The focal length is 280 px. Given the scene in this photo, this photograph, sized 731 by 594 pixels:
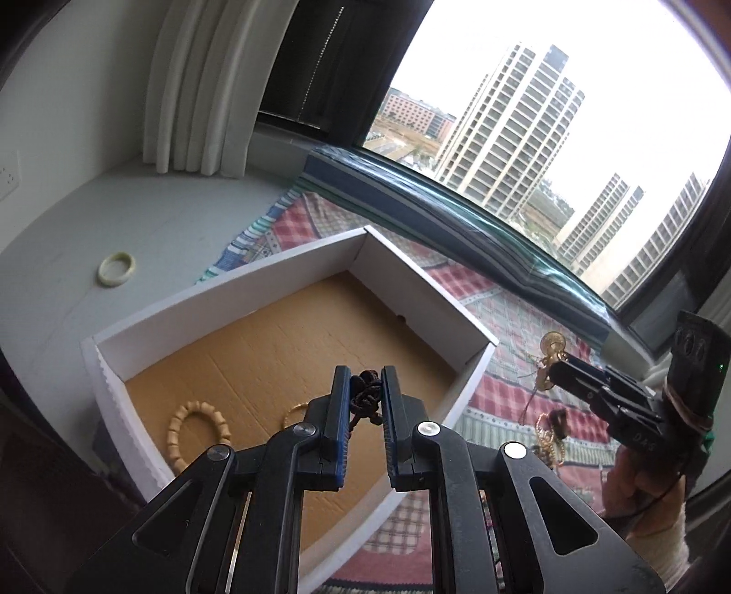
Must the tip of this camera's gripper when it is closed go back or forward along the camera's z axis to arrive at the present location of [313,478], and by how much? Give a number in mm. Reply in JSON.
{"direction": "back", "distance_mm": 68}

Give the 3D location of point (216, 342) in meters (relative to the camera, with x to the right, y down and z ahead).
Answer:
(-0.201, 0.054, 0.350)

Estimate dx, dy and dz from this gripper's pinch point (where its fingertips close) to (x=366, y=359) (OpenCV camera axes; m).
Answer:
(0.005, 0.052, 0.301)

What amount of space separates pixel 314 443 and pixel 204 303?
29.2 centimetres

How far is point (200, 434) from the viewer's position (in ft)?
0.86

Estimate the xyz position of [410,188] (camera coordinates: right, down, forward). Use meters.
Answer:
(0.126, -0.300, 0.690)

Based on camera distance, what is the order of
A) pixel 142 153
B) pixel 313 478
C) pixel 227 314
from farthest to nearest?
pixel 142 153 → pixel 227 314 → pixel 313 478

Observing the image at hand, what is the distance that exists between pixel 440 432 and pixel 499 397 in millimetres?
500

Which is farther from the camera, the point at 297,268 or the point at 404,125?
the point at 404,125

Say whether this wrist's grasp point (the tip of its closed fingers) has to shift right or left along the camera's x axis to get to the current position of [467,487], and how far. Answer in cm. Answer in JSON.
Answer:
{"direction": "right", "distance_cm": 2.4}

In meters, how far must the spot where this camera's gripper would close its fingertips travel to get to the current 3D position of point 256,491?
0.09

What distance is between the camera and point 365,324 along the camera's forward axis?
1.577ft

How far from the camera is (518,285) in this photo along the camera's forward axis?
0.75 metres

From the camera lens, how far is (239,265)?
1.504 ft

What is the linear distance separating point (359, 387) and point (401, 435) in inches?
1.62

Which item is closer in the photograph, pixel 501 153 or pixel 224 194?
pixel 224 194

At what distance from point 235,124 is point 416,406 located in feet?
2.42

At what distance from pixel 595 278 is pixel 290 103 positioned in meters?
1.26

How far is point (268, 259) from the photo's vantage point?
35.8cm

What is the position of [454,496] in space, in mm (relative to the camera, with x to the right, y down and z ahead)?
(20, 42, 48)

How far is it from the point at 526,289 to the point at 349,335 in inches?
23.77

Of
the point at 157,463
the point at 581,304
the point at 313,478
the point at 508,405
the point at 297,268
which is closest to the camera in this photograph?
the point at 313,478

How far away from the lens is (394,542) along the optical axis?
25.2 cm

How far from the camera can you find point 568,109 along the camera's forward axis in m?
0.52

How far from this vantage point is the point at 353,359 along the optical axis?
0.42 metres

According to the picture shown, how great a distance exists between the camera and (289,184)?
2.342 feet

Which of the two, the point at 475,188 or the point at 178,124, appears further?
the point at 475,188
